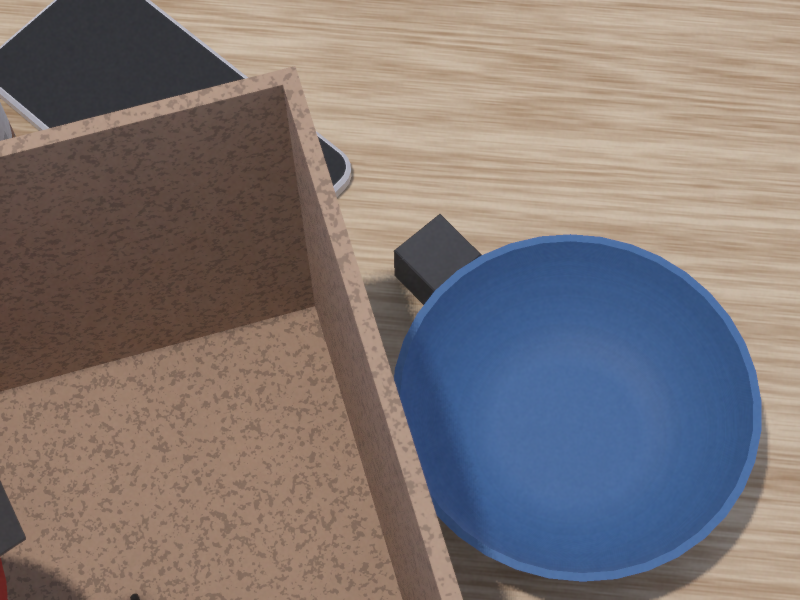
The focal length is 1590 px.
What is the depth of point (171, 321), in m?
0.610
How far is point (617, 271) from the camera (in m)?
0.614
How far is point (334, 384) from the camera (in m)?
0.622
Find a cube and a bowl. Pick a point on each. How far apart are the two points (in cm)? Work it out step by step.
Cube: at (432, 257), depth: about 62.0 cm
Bowl: at (579, 407), depth: about 61.6 cm
Gap across the image: about 8.2 cm
Depth gap = 62.0 - 61.6 = 0.4 cm
Total distance = sqrt(gap across the image^2 + depth gap^2) = sqrt(8.2^2 + 0.4^2) = 8.2 cm
